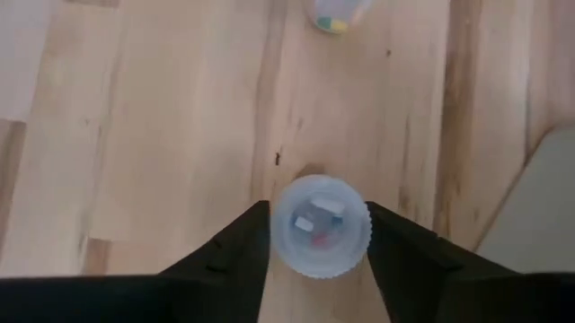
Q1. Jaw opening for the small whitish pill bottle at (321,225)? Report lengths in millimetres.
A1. Maybe 33 millimetres.

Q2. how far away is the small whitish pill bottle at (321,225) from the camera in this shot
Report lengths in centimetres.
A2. Roughly 9.1 centimetres.

